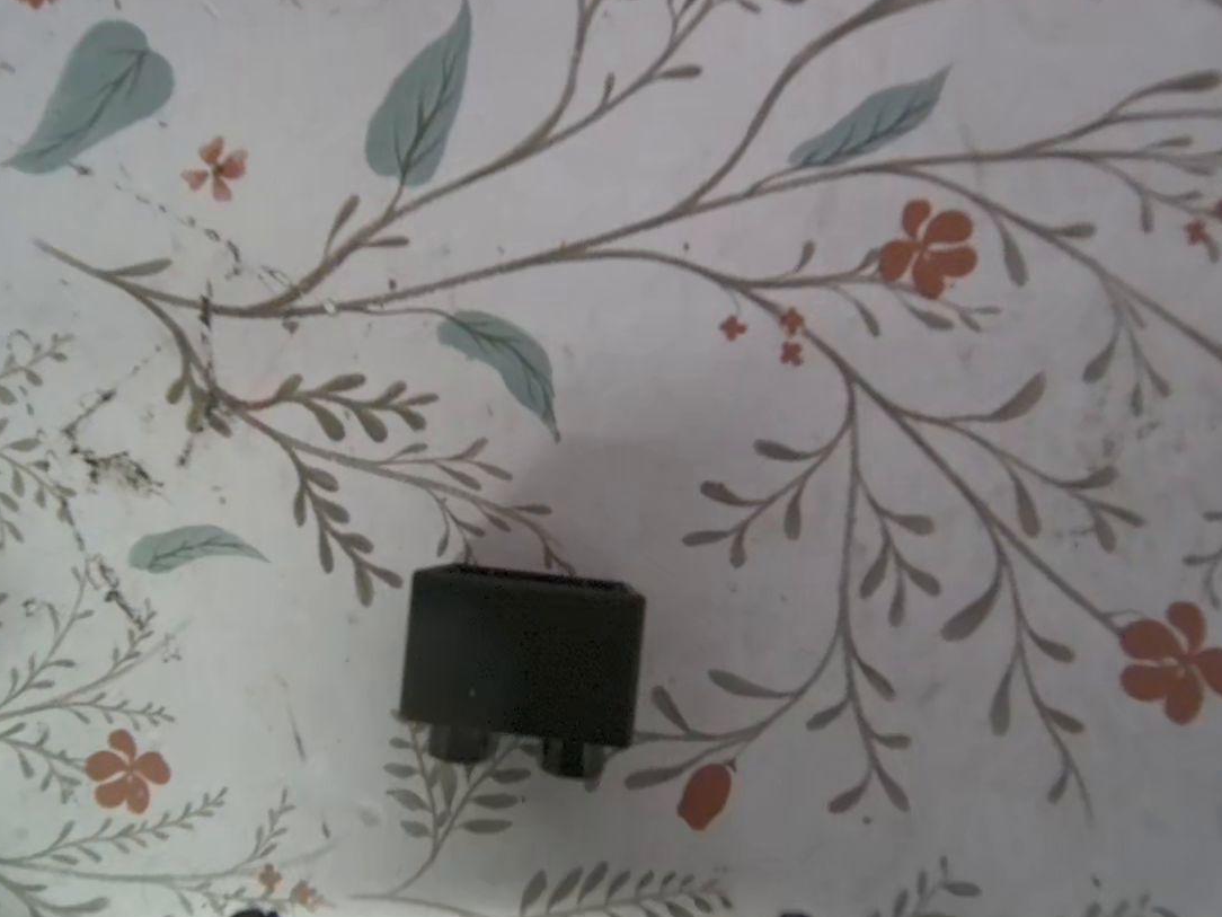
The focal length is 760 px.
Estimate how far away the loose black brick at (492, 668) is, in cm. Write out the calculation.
True span ≈ 3.3 cm
Edge pixels: (403, 658), (639, 685)
Apparent span = √((639 − 403)² + (685 − 658)²) = 238 px
Distance = focal length × true span ÷ apparent span = 760 × 3.3 ÷ 238 = 10.5 cm
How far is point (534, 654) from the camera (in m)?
0.105
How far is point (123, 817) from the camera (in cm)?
13.8
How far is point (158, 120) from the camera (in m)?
0.140
